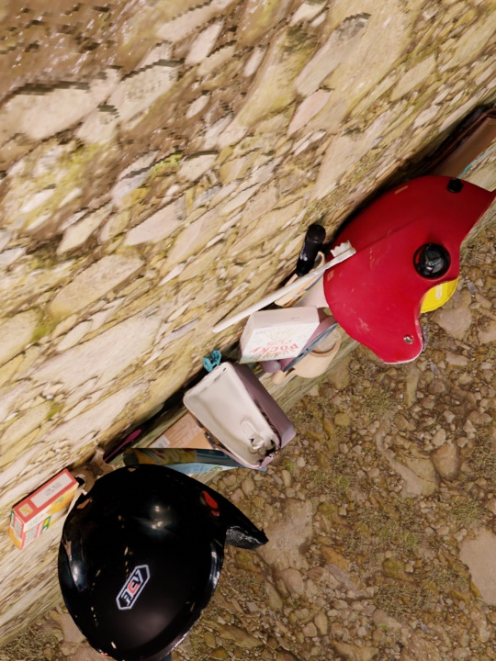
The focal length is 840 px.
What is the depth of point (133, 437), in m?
1.112
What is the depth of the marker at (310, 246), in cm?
92.6
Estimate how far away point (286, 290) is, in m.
0.915
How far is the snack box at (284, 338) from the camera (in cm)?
110.2
